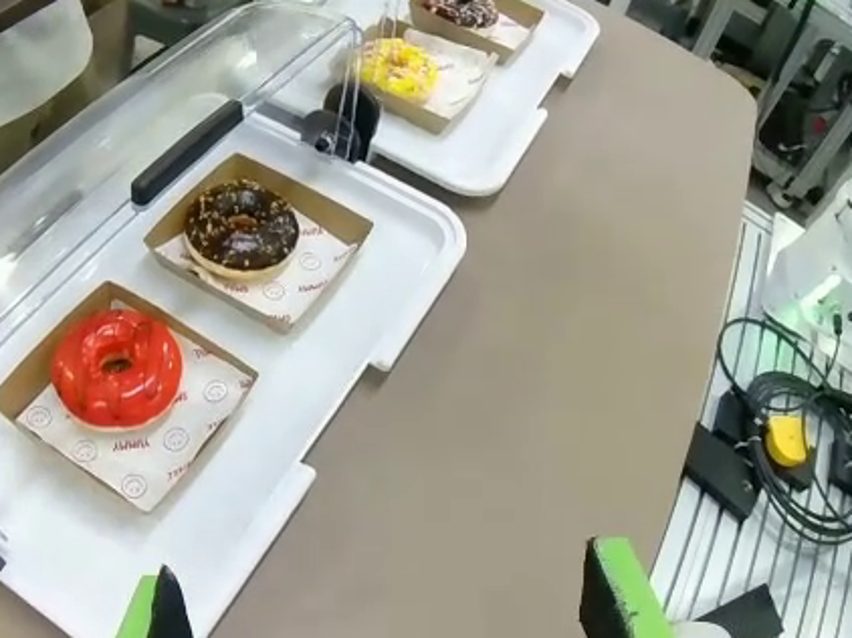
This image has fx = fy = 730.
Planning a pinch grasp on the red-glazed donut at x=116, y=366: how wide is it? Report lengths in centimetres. 9.1
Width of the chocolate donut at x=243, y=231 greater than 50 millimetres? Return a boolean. true
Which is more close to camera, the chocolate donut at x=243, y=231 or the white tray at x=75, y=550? white tray
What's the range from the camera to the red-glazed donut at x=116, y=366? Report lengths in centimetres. 49.9
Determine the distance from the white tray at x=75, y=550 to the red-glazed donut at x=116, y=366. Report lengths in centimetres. 13.0
